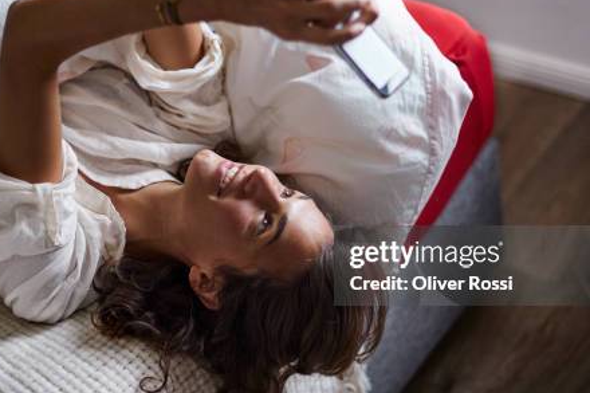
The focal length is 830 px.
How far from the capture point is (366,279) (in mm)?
1213

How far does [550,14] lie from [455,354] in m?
0.92

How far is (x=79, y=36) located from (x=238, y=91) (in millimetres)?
330

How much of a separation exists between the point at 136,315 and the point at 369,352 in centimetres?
36

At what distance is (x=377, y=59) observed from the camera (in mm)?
1225

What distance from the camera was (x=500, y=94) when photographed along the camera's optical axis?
2.21 m

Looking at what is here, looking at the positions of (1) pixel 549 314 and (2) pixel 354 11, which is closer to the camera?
(2) pixel 354 11

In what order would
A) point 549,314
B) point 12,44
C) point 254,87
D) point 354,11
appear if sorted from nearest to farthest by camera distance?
point 354,11 < point 12,44 < point 254,87 < point 549,314

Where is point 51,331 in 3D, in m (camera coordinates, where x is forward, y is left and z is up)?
(1.16, 0.34, -0.19)

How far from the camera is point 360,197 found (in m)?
1.26

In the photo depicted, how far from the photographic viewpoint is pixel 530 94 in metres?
2.20

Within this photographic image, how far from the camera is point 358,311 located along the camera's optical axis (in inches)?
47.7

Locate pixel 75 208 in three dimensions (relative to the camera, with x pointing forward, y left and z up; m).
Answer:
(1.14, 0.31, -0.02)

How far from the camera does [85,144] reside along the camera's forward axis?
1.25m

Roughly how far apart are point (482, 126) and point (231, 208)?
0.59 m

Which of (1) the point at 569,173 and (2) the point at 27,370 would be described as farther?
(1) the point at 569,173

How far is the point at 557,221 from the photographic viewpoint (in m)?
1.91

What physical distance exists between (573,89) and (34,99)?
1546 mm

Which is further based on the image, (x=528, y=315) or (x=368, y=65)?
(x=528, y=315)

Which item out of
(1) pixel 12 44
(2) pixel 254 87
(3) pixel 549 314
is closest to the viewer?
(1) pixel 12 44

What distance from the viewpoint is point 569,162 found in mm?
2025

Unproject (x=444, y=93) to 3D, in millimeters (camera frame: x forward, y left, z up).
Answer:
(1249, -225, 156)

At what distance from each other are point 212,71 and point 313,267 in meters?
0.34
